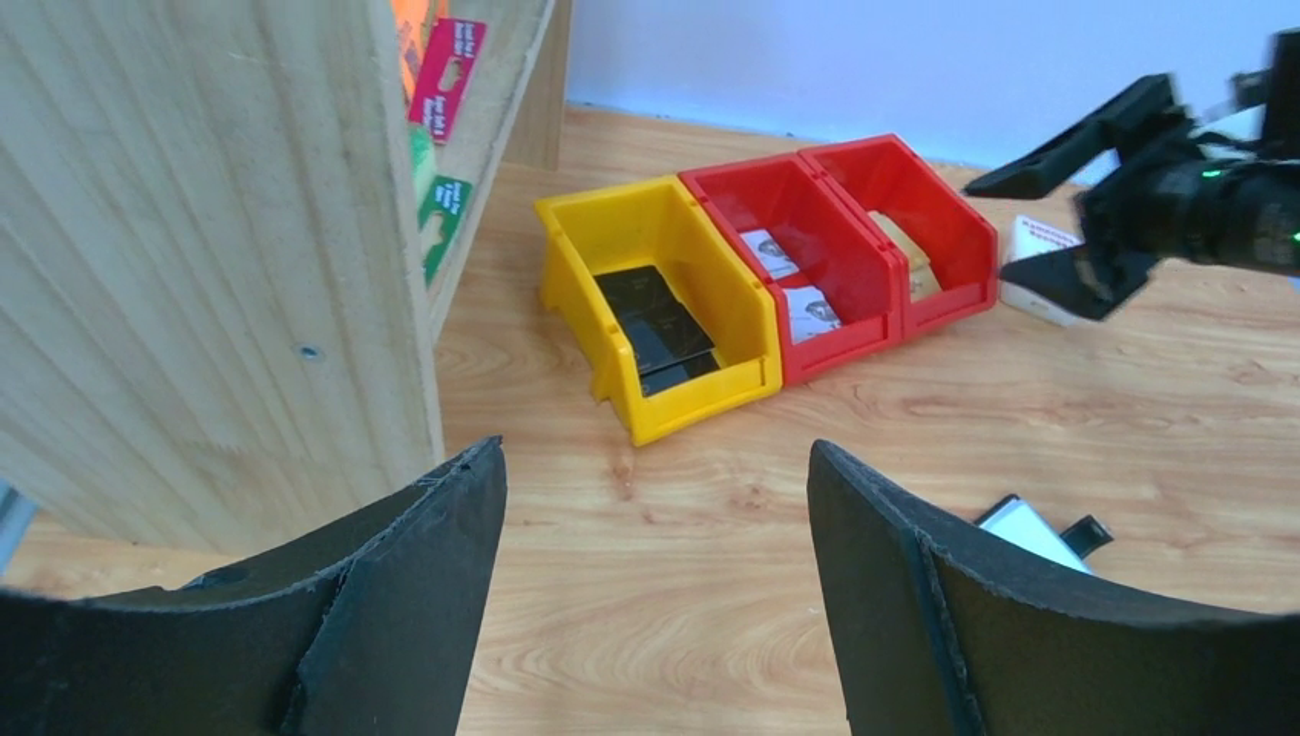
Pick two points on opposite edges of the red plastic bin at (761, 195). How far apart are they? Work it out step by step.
Physical size ~ 18.1 cm
Edges: (760, 160), (859, 355)
Size in the image = sqrt((859 - 760)**2 + (355 - 160)**2) = 219 px
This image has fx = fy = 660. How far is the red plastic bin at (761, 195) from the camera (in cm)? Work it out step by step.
Depth = focal length * physical size / size in the image = 660 * 18.1 / 219 = 54.5 cm
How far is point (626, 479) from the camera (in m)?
0.438
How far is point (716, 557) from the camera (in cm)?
41.8
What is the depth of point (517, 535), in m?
0.401
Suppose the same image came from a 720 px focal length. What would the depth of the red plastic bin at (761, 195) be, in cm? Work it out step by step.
Depth = focal length * physical size / size in the image = 720 * 18.1 / 219 = 59.5 cm
